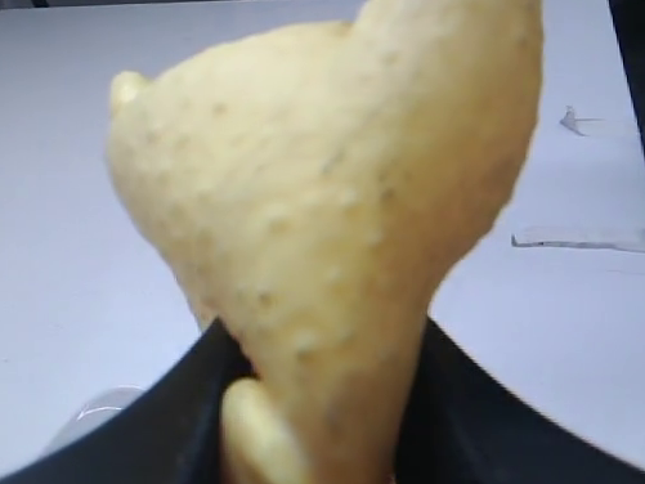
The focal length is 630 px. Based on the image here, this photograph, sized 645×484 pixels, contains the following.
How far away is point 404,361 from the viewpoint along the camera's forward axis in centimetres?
8.9

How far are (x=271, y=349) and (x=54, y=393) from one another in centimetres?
34.4

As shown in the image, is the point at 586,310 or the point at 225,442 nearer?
the point at 225,442

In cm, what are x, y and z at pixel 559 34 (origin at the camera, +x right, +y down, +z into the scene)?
(21.0, -18.5, 56.1)

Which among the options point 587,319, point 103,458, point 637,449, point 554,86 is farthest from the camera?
point 554,86

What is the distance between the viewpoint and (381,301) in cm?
8.6

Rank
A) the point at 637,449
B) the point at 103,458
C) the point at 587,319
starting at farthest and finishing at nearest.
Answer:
the point at 587,319 > the point at 637,449 > the point at 103,458

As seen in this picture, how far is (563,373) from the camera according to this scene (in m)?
0.359

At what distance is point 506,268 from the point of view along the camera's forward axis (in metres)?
0.408

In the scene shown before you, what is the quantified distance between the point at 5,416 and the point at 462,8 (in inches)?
15.09

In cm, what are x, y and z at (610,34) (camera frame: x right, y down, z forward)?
(25.2, -18.2, 55.4)

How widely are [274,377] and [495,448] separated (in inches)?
1.16

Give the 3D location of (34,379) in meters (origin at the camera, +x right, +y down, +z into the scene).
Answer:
(-0.176, 0.083, 0.392)

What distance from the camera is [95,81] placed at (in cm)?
58.9

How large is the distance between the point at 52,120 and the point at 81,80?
5.8 cm

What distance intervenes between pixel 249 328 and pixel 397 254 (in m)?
0.023

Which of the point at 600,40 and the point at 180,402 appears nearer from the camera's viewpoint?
the point at 180,402

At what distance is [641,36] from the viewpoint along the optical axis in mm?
1469

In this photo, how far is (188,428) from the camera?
7.5cm

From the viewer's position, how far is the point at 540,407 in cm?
34.8

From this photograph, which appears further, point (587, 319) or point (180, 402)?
point (587, 319)

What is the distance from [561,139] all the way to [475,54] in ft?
1.402

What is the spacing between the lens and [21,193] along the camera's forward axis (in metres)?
0.501
